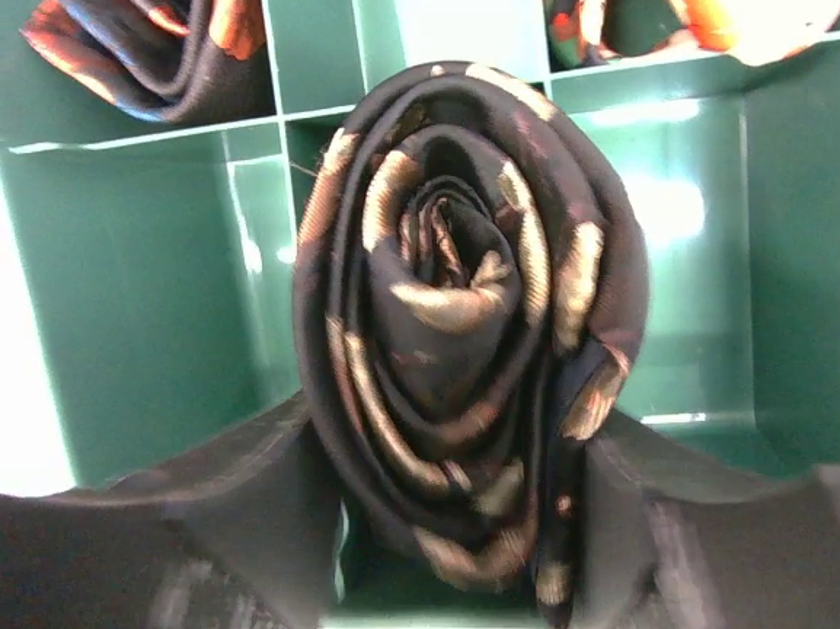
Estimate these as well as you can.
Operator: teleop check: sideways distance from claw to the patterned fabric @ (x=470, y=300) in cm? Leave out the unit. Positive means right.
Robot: 0.6
